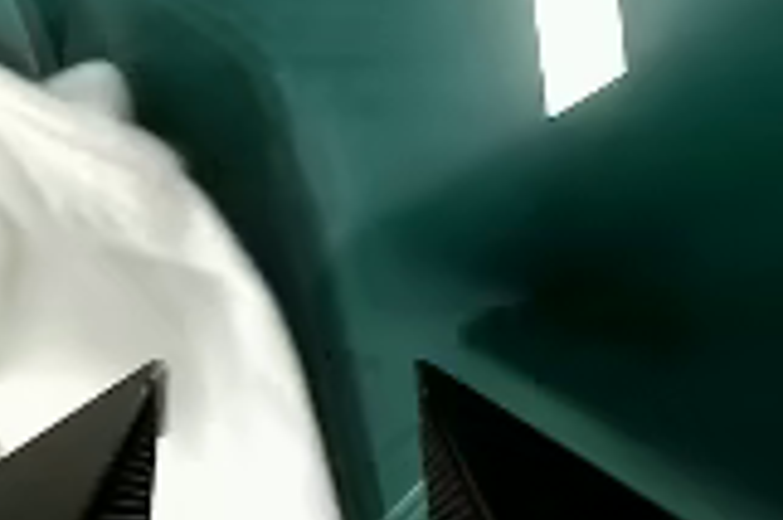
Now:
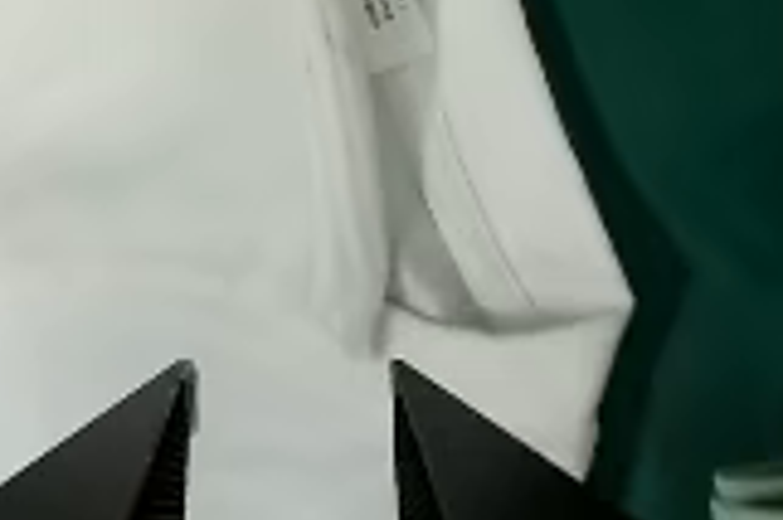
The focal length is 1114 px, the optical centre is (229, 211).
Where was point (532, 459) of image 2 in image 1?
on the gripper
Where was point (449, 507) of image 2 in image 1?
on the gripper
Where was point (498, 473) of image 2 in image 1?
on the gripper
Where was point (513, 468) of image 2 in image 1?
on the gripper
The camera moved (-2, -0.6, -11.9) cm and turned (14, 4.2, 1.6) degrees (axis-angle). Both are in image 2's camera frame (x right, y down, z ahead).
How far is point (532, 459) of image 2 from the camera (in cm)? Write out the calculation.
Same point in image 1: it moves with the camera, so can't triangulate
Depth by eye ≈ 12.6 cm
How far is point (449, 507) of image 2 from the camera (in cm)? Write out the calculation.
Same point in image 1: it moves with the camera, so can't triangulate
Depth by eye ≈ 12.4 cm
